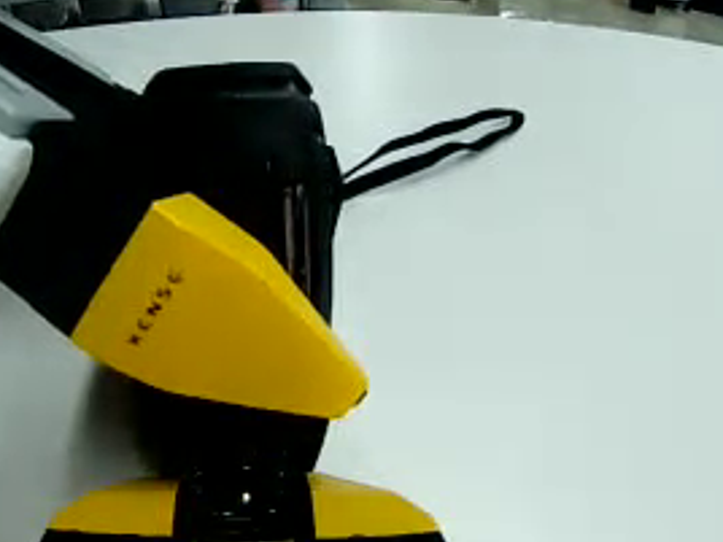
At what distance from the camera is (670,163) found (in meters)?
0.282

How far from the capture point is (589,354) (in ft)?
0.586

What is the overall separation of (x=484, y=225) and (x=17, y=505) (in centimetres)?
19.1

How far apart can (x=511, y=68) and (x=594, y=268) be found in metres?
0.203

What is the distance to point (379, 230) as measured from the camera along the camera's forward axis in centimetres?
22.1

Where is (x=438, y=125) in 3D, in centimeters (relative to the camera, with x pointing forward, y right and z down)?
(27.4, 3.9, -7.0)

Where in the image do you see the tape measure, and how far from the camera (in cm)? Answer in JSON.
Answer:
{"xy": [246, 157], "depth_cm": 10.4}

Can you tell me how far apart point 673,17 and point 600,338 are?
439.2 cm

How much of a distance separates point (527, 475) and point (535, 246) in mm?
101

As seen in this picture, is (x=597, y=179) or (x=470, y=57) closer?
(x=597, y=179)

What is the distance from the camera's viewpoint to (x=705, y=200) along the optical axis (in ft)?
0.841

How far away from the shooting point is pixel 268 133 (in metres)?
0.106

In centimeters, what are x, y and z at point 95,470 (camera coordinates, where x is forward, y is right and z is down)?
(13.3, -6.8, 5.5)

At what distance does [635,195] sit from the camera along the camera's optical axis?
0.832 feet

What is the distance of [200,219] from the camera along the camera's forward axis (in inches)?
3.30

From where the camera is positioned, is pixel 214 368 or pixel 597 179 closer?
pixel 214 368

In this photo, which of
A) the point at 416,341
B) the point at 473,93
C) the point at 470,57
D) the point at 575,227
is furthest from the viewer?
the point at 470,57

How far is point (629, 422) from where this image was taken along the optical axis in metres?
0.158
